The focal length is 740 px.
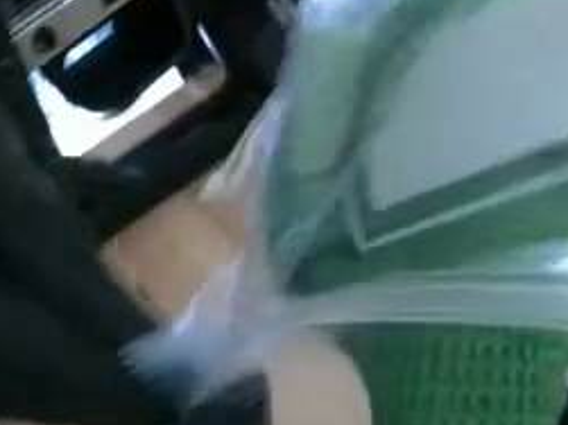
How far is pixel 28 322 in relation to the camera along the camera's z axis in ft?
0.336

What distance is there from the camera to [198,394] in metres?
0.099

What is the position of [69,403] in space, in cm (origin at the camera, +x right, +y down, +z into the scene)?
(-2.9, 2.6, 9.9)

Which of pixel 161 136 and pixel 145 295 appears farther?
pixel 161 136

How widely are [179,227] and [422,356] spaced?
17.42 inches

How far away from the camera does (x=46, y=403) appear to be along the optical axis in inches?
3.90

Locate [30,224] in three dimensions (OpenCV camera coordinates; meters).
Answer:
(-0.037, 0.002, 0.111)

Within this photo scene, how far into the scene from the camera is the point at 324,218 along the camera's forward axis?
0.088 m

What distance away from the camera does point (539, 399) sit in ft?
0.261

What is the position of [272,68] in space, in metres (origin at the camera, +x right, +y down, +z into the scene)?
(-0.007, -0.103, 0.542)

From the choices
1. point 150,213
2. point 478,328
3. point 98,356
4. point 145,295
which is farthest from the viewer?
point 150,213

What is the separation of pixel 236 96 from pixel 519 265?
0.502 meters

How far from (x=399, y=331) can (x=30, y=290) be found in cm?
5.5

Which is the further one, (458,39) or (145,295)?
(145,295)

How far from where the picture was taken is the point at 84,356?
101 mm

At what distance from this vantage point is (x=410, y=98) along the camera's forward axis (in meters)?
0.085

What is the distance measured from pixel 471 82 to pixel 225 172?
0.462 metres

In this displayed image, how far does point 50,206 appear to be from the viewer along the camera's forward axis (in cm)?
11.5

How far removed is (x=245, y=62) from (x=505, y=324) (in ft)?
1.576

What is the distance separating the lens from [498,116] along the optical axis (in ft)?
0.274

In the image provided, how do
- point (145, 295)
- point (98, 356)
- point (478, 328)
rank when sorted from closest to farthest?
point (478, 328) → point (98, 356) → point (145, 295)

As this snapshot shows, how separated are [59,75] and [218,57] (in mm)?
393

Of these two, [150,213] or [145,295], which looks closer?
[145,295]
